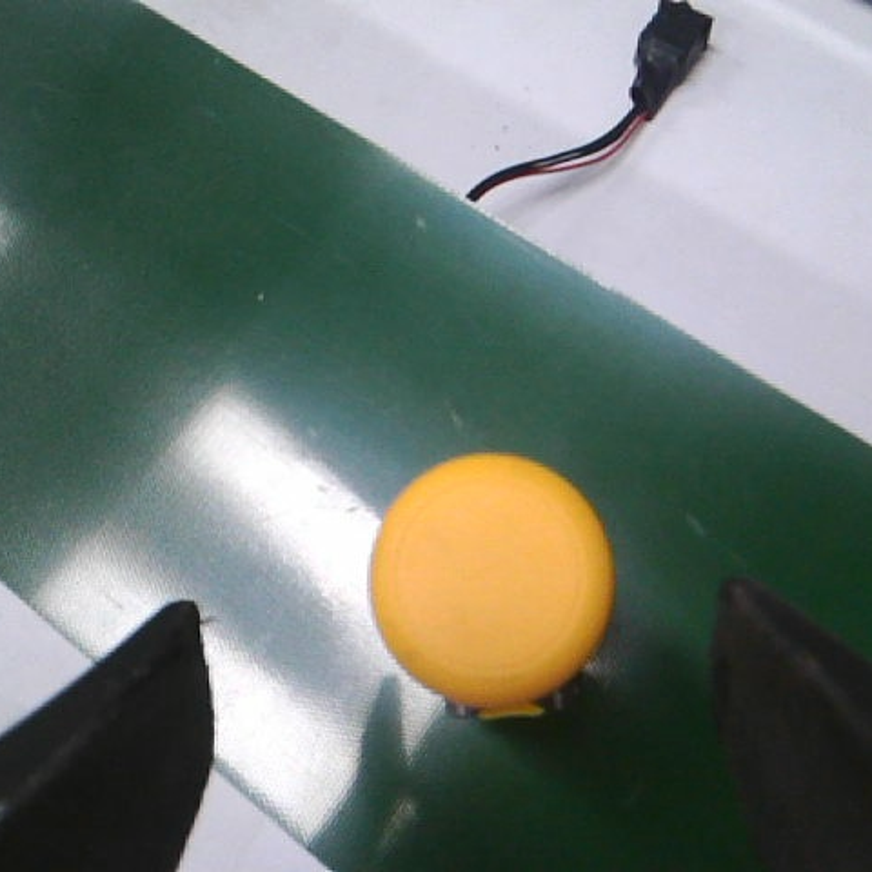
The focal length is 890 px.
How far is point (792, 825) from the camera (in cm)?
9.2
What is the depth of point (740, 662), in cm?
10.4
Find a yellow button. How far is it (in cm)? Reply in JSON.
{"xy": [489, 564], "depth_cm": 12.8}
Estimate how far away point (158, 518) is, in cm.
21.8
